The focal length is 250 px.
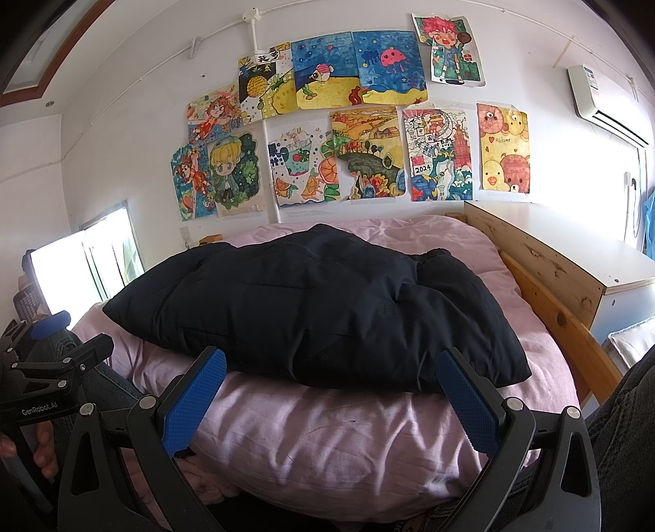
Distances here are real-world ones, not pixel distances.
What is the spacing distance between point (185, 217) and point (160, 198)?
8.27 inches

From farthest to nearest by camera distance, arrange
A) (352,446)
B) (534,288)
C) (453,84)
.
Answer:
1. (453,84)
2. (534,288)
3. (352,446)

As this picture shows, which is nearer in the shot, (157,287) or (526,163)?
(157,287)

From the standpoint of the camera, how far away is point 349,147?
0.84m

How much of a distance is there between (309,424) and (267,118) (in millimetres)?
996

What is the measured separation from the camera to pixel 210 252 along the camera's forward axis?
0.40m

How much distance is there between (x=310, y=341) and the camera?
0.20 meters

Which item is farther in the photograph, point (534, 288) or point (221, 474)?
point (534, 288)

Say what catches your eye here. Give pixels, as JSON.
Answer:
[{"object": "white cabinet", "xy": [573, 253]}]

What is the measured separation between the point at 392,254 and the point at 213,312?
22.0cm

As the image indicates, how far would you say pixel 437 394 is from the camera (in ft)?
0.72

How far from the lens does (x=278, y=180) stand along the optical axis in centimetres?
93.5

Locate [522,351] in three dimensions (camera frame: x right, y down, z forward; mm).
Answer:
(192, 76, 189)

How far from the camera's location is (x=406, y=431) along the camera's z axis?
19.3cm

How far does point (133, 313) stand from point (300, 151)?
83.1cm

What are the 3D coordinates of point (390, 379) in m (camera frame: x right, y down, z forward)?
(0.049, 0.085, 0.190)

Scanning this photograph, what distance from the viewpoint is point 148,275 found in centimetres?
31.6

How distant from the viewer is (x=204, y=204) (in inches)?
40.56
